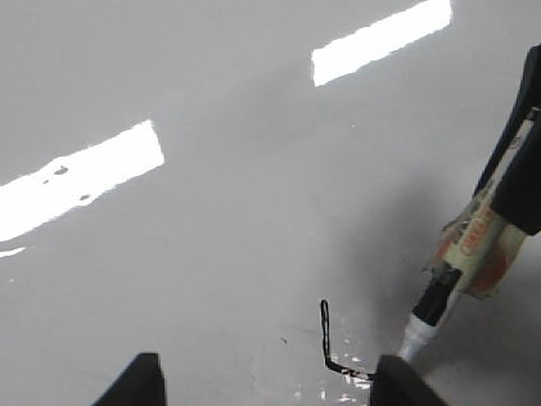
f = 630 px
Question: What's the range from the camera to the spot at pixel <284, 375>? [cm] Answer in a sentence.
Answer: The camera is separated from the spot at pixel <284, 375> by 27 centimetres.

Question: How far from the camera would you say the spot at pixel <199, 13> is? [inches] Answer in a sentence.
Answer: The estimated depth of the spot at pixel <199, 13> from the camera is 14 inches.

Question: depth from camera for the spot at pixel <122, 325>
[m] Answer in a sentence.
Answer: In this image, the depth of the spot at pixel <122, 325> is roughly 0.25 metres.

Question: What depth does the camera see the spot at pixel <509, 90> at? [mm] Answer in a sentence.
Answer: In this image, the depth of the spot at pixel <509, 90> is roughly 442 millimetres.

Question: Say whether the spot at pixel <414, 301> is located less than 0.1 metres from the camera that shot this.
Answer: nope

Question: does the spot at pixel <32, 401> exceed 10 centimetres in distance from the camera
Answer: yep

